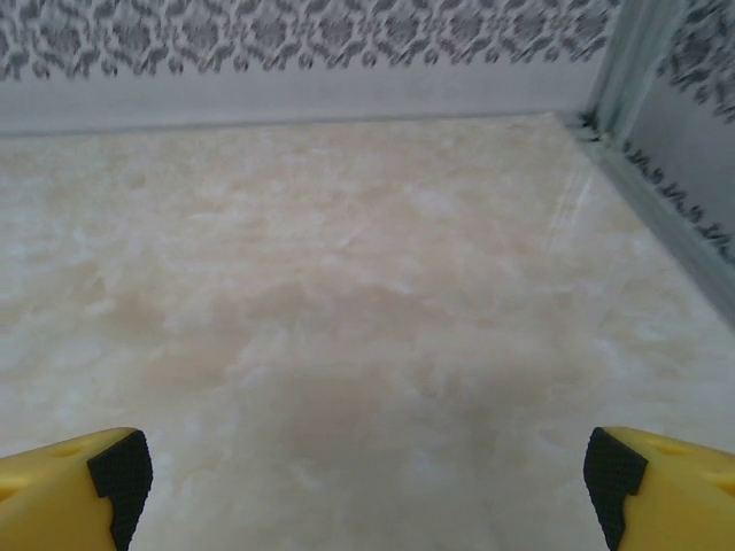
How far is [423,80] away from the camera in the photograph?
446 millimetres

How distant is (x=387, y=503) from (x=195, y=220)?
8.99 inches

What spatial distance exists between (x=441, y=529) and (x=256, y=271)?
17.8 centimetres

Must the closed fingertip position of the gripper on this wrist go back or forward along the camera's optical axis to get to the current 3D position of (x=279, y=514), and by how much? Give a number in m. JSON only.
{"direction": "forward", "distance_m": 0.090}

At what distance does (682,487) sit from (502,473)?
140mm

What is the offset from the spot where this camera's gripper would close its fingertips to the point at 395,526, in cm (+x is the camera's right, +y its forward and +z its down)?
(1.1, 8.8, 6.4)

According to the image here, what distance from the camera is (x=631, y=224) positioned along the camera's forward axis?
320 millimetres

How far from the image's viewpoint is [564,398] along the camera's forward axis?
0.728ft

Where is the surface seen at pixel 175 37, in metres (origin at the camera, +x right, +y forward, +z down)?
(-0.171, 0.397, -0.216)

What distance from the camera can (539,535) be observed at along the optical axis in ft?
0.586

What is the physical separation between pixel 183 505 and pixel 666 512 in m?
0.178

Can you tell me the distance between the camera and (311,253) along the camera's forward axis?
0.296 m

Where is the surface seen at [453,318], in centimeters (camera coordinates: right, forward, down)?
(4.9, 25.8, 2.2)

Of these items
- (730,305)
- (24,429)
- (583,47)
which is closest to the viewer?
(24,429)

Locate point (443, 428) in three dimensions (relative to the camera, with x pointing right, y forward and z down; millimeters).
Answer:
(36, 210, 69)

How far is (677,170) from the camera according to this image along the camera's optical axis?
0.406 metres

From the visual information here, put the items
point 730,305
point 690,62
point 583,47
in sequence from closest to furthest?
1. point 730,305
2. point 690,62
3. point 583,47

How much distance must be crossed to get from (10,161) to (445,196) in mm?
360

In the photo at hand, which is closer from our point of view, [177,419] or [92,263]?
[177,419]

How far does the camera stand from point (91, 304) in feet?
0.863

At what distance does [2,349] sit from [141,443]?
0.212 metres

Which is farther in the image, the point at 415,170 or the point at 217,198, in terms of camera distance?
the point at 415,170

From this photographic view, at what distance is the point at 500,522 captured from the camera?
18.2 centimetres

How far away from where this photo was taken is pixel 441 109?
462mm

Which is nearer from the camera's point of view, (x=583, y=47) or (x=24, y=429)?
(x=24, y=429)

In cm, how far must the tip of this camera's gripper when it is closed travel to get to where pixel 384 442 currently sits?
11.9

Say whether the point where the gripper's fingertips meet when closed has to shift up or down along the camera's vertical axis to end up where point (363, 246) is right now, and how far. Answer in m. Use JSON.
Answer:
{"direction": "up", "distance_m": 0.058}
